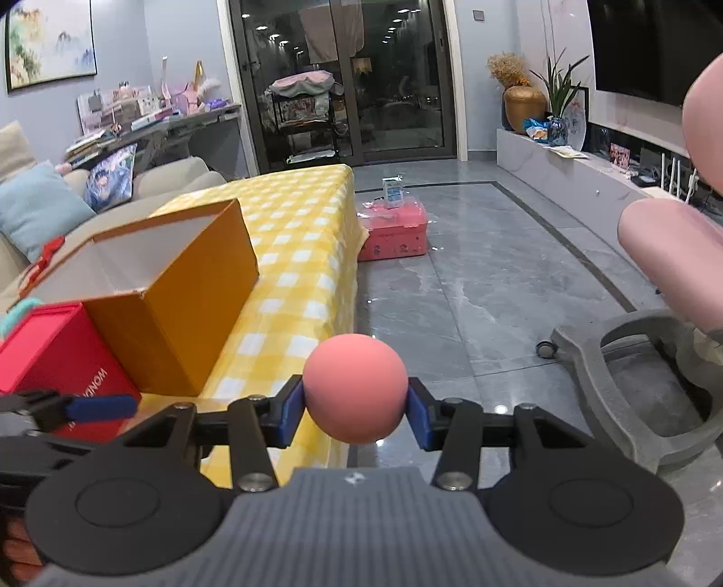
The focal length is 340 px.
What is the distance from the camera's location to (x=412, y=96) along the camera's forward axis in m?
2.306

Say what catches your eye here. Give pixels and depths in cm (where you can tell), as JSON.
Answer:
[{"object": "pink office chair", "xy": [678, 253]}, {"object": "pink case", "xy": [393, 235], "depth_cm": 117.9}, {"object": "red lidded container", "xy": [54, 357]}, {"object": "teal soft ball", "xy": [16, 312]}, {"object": "pink foam ball", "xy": [355, 387], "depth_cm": 11.7}, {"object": "open orange cardboard box", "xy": [181, 312], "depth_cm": 26.0}]

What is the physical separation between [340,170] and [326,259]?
0.525 m

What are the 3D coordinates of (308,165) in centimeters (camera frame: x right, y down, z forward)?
(-36.0, -104.7, 239.0)

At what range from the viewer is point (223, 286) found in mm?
339

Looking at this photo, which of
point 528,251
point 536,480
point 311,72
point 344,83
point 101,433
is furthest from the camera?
point 344,83

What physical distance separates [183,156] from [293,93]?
95.7cm

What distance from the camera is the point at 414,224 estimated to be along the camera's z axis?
45.35 inches

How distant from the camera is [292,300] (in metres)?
0.382

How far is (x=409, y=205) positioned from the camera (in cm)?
118.6

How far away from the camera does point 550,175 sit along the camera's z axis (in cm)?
152.8

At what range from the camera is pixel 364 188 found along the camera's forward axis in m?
2.026

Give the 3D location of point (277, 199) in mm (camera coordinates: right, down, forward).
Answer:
(-179, -235, 724)

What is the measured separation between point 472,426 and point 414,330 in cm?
84.7

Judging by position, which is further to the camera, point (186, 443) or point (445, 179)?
point (445, 179)

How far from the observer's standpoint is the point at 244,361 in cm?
30.8

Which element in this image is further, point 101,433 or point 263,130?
point 263,130

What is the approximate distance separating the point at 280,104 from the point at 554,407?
8.055 feet
